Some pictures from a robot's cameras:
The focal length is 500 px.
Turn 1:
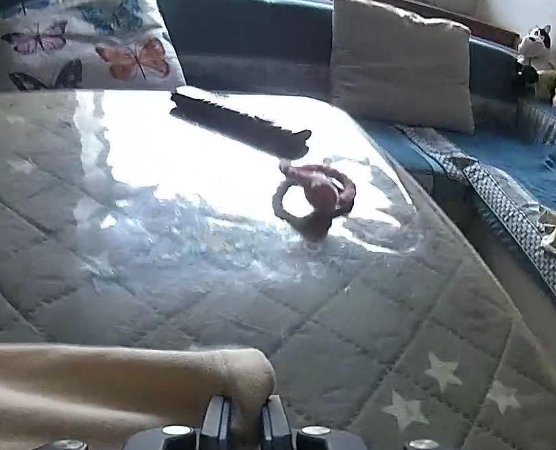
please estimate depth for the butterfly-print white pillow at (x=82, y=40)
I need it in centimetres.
141.9 cm from the camera.
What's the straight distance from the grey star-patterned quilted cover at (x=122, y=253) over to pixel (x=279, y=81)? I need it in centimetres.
Approximately 168.0 cm.
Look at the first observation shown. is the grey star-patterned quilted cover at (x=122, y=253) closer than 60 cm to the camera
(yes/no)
Yes
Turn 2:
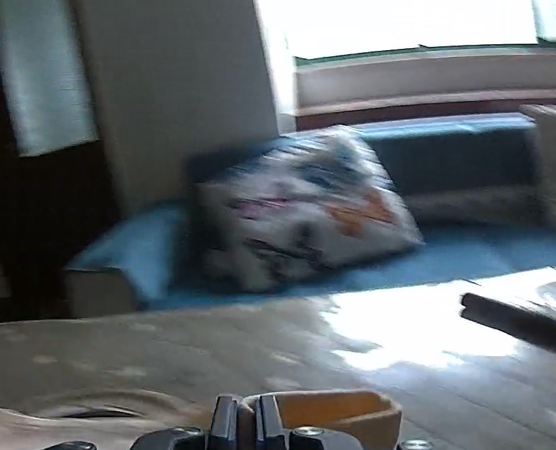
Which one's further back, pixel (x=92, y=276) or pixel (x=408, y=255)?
Pixel (x=408, y=255), I'd say.
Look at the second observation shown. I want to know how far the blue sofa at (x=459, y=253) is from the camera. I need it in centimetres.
Maybe 154.9 cm.
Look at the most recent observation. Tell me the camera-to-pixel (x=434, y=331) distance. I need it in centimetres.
Looks like 51.5 cm.
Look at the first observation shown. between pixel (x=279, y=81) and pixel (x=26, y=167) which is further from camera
My answer is pixel (x=279, y=81).
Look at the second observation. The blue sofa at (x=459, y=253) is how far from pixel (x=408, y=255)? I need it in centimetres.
approx 16.8 cm
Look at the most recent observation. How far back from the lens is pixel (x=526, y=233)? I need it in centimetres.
Pixel (x=526, y=233) sits about 165.9 cm away.
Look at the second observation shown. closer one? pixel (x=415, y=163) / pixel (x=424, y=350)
Pixel (x=424, y=350) is closest.
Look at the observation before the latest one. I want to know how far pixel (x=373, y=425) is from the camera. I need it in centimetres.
21.0 cm.
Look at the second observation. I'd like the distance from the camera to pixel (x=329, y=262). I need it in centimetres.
Depth: 156.2 cm.
